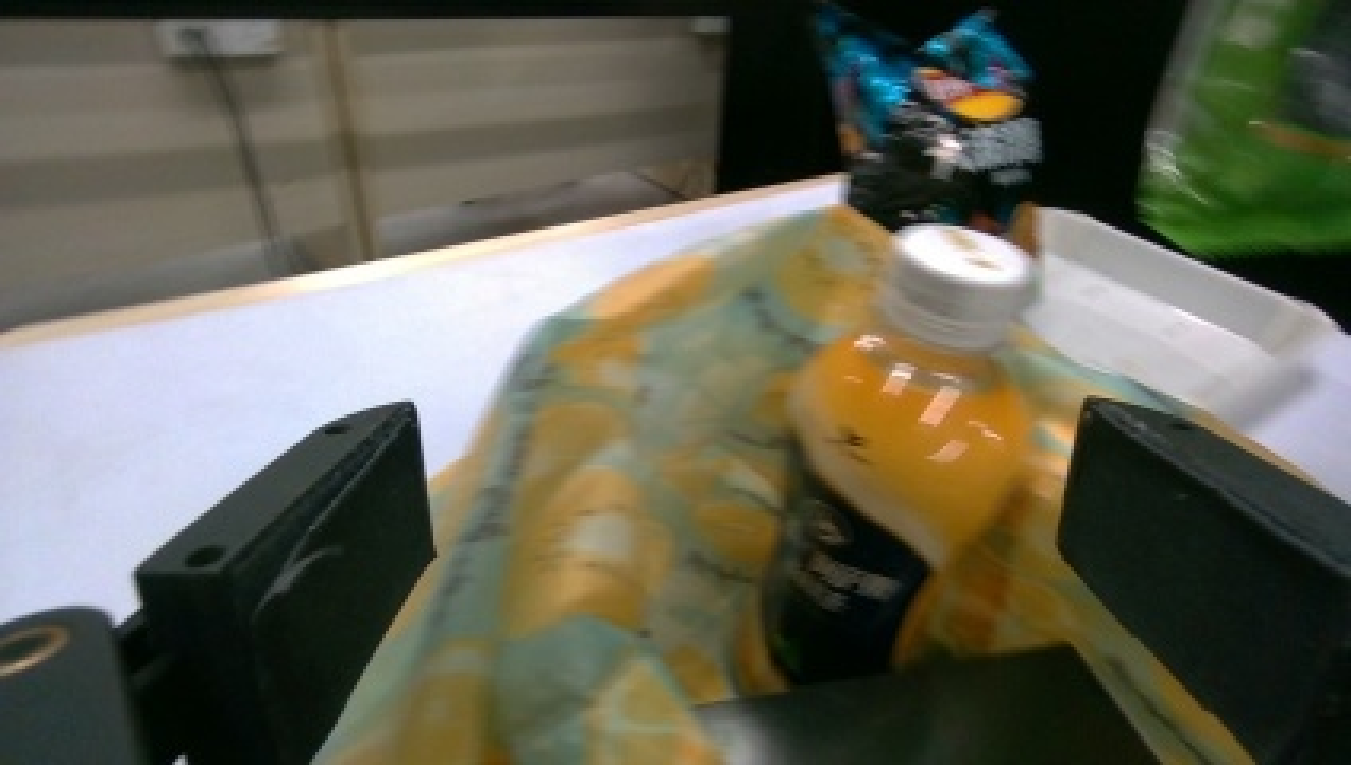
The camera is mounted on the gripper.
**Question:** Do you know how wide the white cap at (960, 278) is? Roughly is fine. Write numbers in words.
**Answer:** Three centimetres

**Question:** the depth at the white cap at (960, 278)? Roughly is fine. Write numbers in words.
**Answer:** Fourteen centimetres

